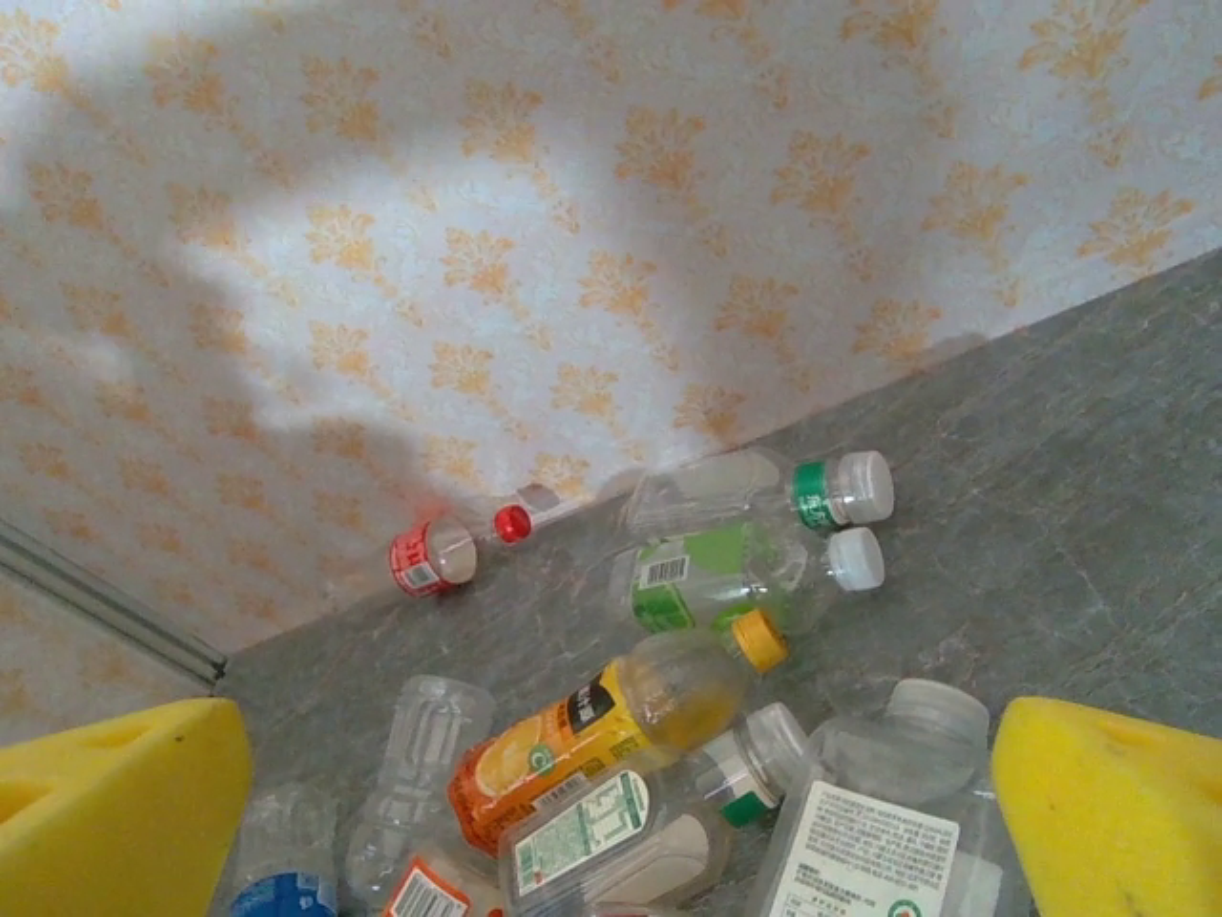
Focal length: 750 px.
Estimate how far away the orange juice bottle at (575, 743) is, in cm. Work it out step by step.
Physical size: about 20.3 cm
Edges: (455, 807), (779, 636)
Size in the image = sqrt((779 - 455)^2 + (807 - 636)^2) = 366 px
Depth = focal length * physical size / size in the image = 750 * 20.3 / 366 = 41.6 cm
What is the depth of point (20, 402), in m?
0.643
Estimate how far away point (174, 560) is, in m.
0.779
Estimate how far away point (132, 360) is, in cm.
59.6
